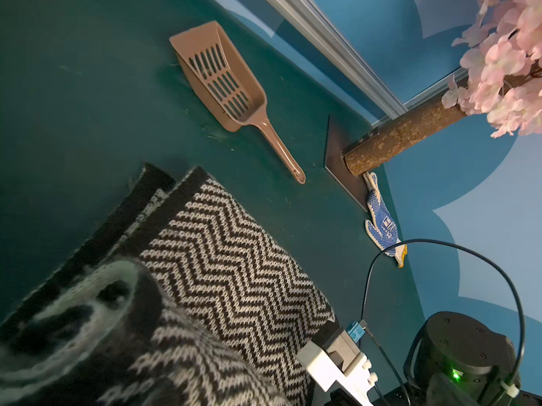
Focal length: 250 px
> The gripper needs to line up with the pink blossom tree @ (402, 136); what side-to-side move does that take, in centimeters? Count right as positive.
16.5
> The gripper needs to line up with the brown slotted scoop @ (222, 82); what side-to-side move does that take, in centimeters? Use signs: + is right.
-8.8
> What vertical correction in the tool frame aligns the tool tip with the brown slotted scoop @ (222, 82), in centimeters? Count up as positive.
9.7
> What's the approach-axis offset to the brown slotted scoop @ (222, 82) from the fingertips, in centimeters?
25.6
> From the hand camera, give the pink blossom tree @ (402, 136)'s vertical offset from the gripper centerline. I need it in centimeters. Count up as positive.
2.6
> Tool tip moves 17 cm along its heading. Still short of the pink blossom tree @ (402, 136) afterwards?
Yes
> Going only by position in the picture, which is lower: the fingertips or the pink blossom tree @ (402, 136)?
The fingertips
